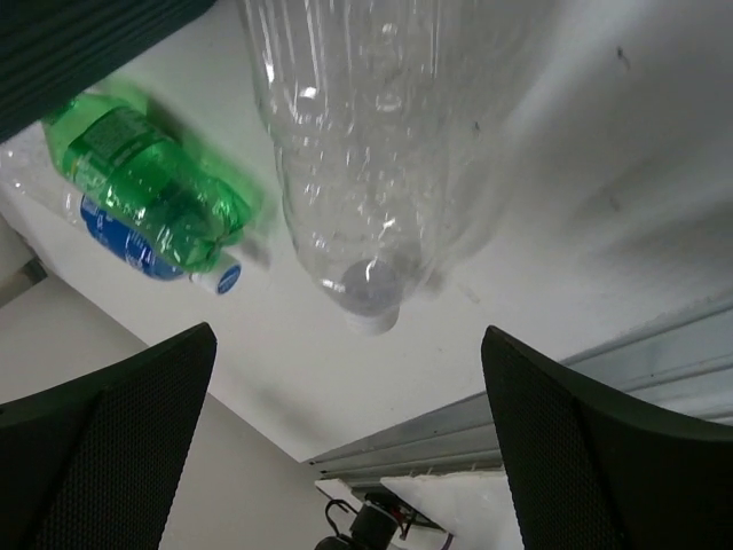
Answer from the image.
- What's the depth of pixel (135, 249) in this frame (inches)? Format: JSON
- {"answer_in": 12.2}
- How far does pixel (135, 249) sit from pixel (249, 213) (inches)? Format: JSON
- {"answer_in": 3.6}
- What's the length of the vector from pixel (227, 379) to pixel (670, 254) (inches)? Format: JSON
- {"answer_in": 27.2}
